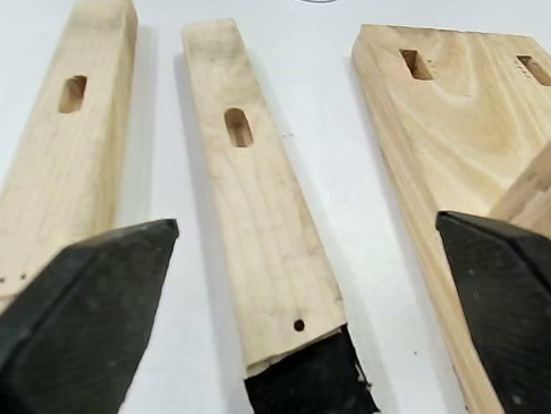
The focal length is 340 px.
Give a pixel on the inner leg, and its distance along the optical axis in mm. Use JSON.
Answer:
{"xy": [259, 205], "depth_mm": 150}

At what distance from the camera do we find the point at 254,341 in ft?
0.377

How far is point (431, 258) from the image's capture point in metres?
0.158

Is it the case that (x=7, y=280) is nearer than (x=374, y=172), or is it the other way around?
(x=7, y=280)

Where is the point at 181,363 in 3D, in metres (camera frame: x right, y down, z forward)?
(-0.036, 0.060, 0.131)

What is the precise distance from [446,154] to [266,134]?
0.096m

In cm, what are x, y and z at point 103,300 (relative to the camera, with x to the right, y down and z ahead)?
(-3.2, 1.7, 6.5)

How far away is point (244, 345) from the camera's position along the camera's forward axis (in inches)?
4.50

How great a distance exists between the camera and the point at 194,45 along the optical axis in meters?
0.226

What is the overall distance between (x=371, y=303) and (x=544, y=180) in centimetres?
8.1

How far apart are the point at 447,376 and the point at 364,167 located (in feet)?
0.381

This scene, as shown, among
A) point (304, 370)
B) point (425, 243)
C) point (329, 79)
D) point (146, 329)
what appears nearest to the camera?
point (146, 329)

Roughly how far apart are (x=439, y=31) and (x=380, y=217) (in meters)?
0.170

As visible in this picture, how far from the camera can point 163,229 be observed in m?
0.092

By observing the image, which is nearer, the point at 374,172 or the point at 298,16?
the point at 374,172

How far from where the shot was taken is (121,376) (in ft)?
0.230

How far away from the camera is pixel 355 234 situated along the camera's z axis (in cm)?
17.7

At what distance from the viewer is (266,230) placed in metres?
0.142
